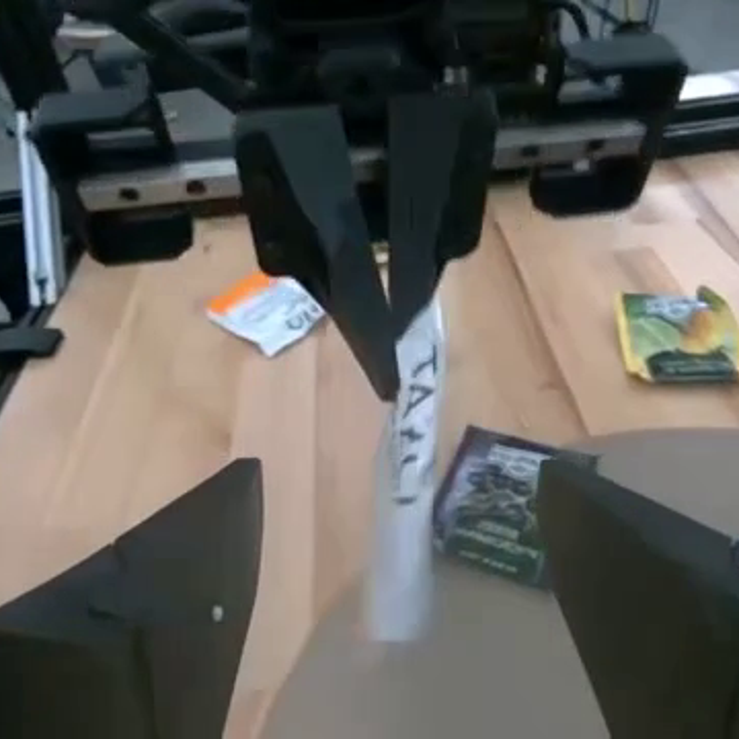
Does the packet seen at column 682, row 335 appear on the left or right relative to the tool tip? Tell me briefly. right
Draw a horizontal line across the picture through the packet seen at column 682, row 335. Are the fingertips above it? No.
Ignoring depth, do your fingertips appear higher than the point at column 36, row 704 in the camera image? Yes.
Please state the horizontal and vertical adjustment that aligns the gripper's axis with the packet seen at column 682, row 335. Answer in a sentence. Go 17.6 centimetres to the right and 5.5 centimetres down.
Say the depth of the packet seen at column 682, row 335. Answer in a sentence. It's roughly 37.0 centimetres from the lens.
